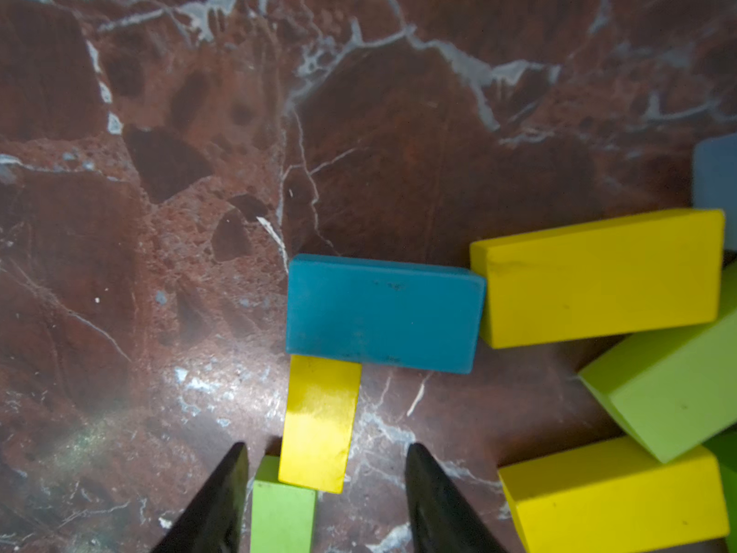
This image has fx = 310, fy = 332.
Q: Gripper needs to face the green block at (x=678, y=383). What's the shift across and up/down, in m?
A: 0.104 to the right and 0.020 up
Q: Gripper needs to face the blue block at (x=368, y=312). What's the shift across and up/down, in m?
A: 0.013 to the right and 0.035 up
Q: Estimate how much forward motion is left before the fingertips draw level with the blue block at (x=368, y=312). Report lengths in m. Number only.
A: 0.020
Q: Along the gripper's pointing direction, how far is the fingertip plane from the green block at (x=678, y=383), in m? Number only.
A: 0.008
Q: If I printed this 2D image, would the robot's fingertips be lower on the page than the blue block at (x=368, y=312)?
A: yes
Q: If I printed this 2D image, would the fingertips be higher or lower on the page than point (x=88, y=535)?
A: higher
